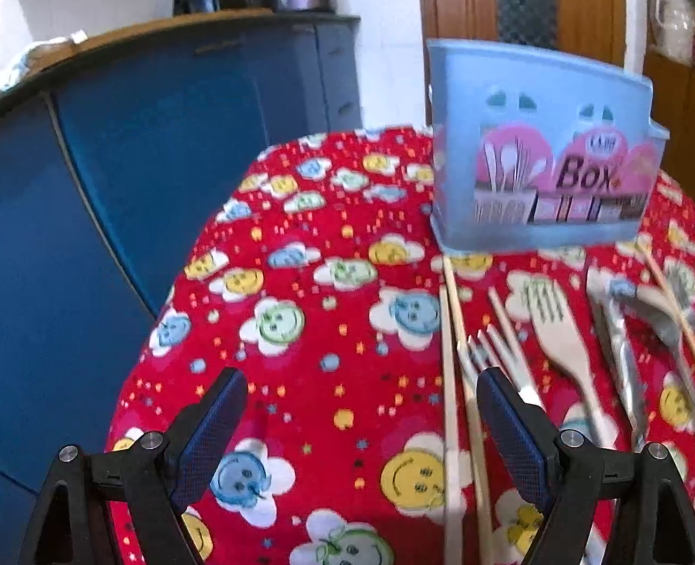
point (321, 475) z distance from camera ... 118 mm
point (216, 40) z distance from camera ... 477 mm
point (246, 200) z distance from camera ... 327 mm
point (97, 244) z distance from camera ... 371 mm
